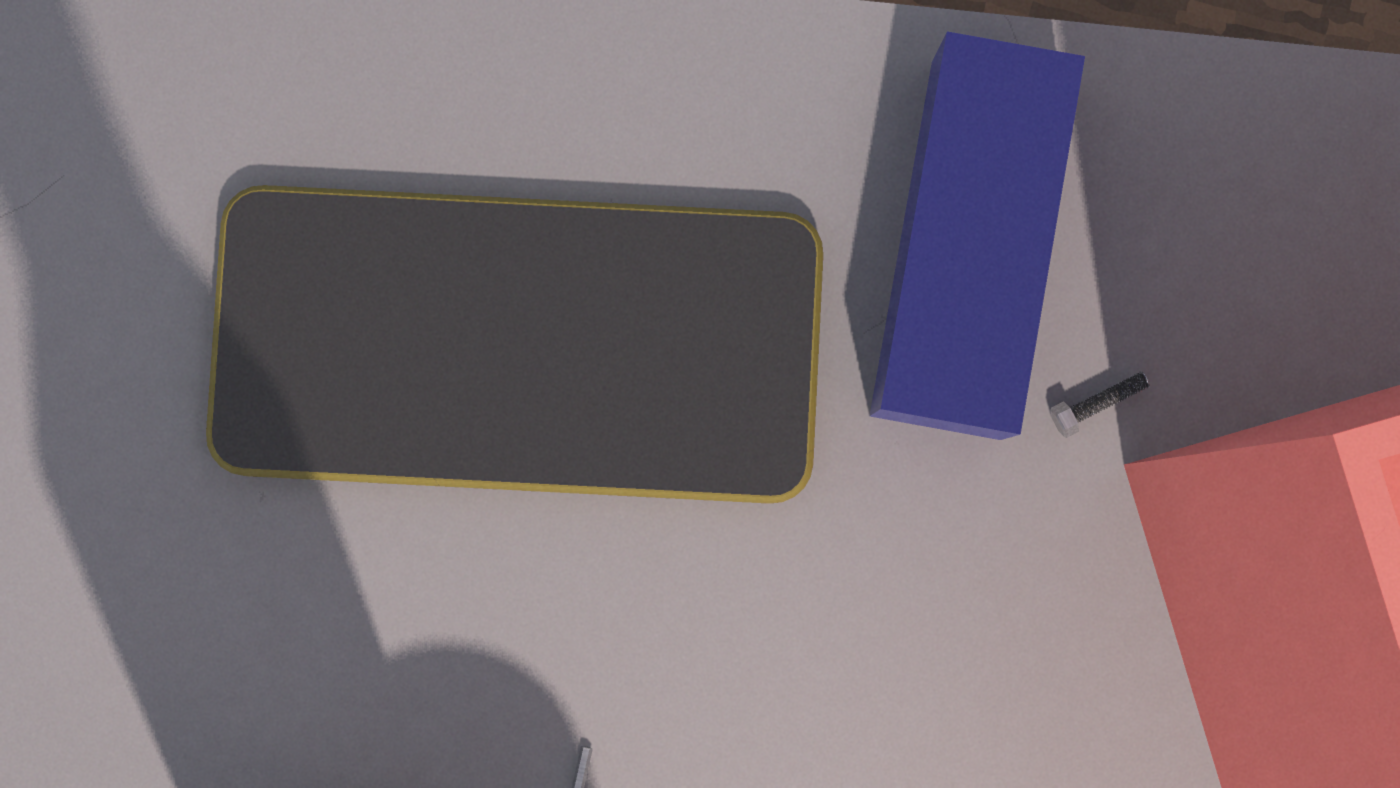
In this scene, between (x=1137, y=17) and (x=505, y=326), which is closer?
(x=505, y=326)

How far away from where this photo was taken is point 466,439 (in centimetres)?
50.3

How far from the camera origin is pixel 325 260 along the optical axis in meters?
0.507

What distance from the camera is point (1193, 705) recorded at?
50.7cm

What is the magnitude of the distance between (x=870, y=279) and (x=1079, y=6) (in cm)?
97.0

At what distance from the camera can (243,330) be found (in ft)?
1.658

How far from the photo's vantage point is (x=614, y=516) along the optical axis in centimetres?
51.0

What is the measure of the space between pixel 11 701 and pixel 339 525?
0.098m

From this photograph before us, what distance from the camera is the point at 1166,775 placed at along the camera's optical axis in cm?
50.5

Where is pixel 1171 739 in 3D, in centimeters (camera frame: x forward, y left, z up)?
(50.6, -12.5, -9.2)

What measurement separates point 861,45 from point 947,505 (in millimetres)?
127

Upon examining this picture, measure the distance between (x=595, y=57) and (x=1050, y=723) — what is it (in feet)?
0.711

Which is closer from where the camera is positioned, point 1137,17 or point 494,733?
point 494,733

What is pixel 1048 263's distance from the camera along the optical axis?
482mm

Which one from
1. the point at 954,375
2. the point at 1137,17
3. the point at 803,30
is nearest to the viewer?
the point at 954,375

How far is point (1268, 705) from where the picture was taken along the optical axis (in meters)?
0.436

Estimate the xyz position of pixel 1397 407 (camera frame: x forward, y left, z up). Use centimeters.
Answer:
(37.7, -13.8, -0.3)

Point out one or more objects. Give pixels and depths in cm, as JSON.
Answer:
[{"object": "bolt", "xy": [1095, 404], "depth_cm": 50.6}, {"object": "block", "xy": [977, 237], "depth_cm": 48.3}]
